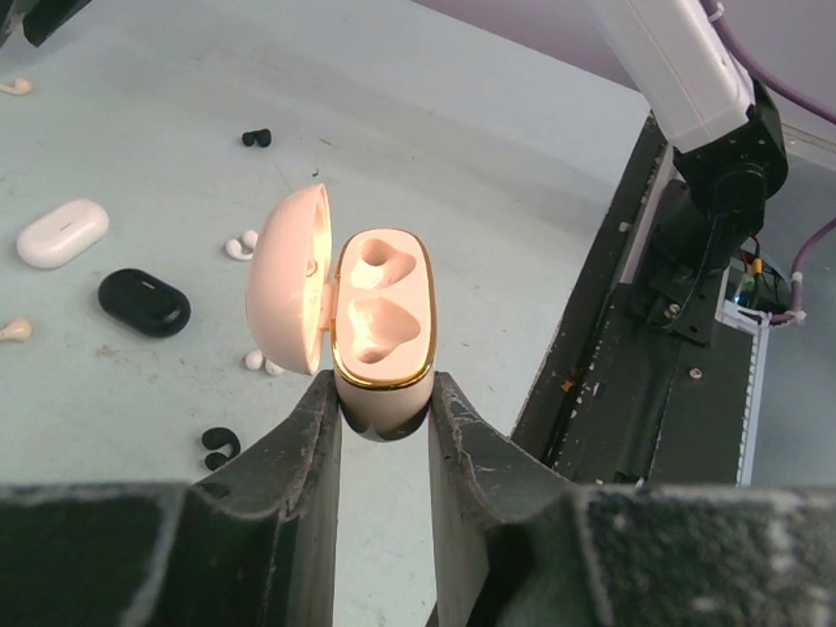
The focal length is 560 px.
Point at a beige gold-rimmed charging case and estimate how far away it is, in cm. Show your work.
Location: (374, 306)
Edges: (252, 259), (432, 360)
Apparent span = sqrt((432 - 252)^2 + (360 - 259)^2) = 206 px
True span: about 4.3 cm
Distance = focal length * true span / apparent span = 560 * 4.3 / 206 = 11.7 cm
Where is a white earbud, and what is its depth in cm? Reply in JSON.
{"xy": [16, 332], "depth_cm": 37.1}
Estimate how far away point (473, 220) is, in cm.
50.6
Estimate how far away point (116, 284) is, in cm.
38.5
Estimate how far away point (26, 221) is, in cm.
43.4
